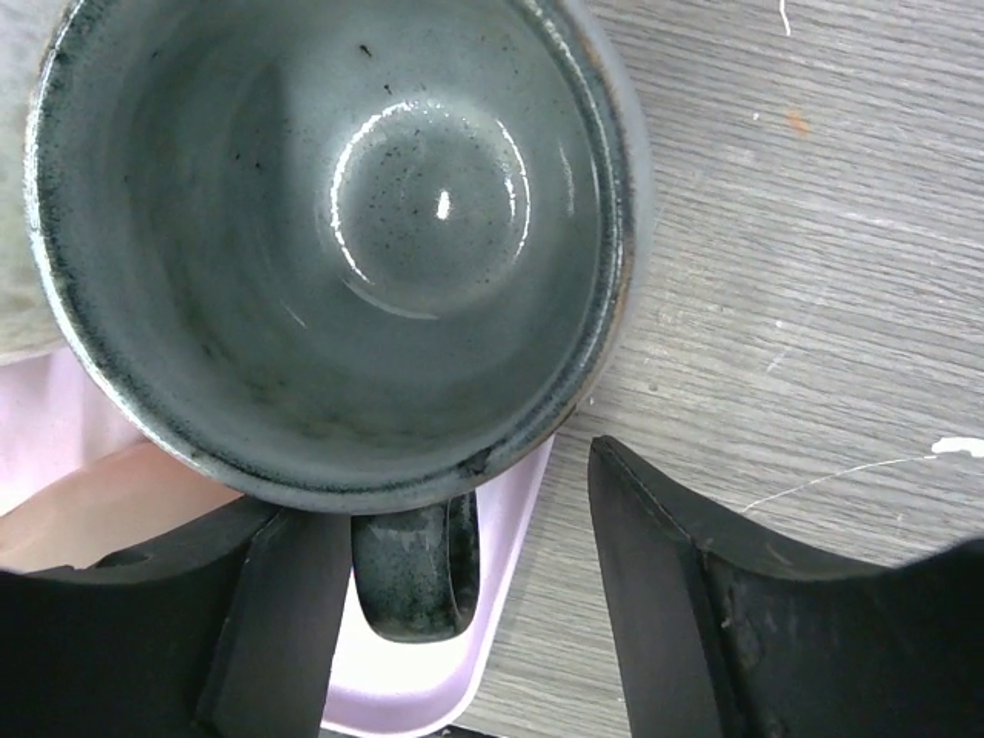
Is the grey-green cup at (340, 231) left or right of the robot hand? Left.
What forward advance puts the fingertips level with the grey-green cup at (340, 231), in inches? Approximately 1.4in.
